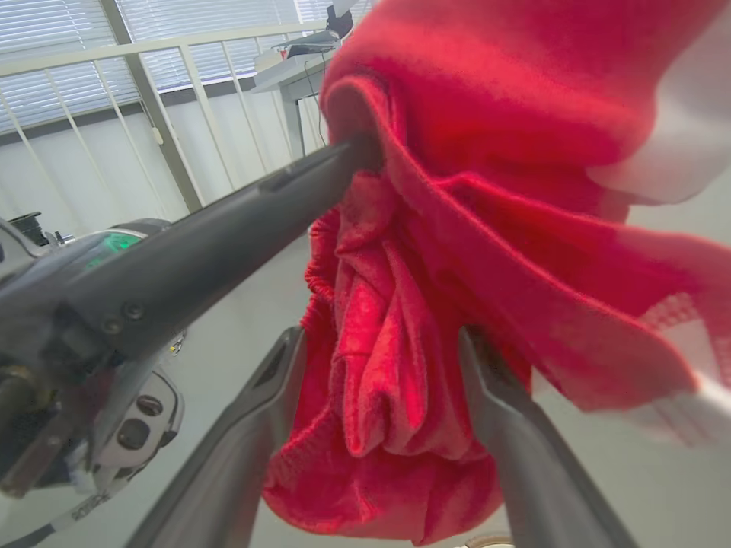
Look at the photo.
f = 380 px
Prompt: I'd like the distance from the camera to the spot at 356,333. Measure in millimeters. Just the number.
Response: 106

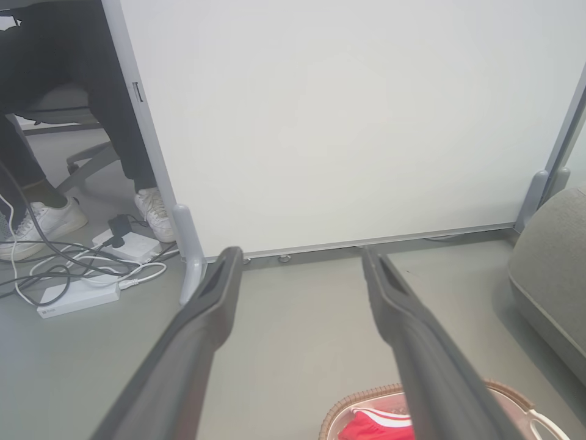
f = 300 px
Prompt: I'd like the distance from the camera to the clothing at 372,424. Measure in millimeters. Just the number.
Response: 368

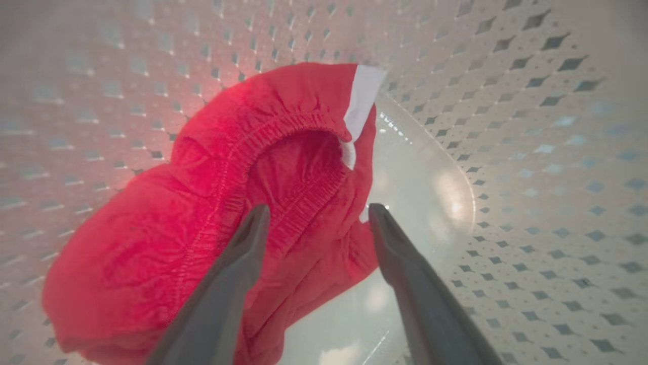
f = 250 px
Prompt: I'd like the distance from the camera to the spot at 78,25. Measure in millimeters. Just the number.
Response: 82

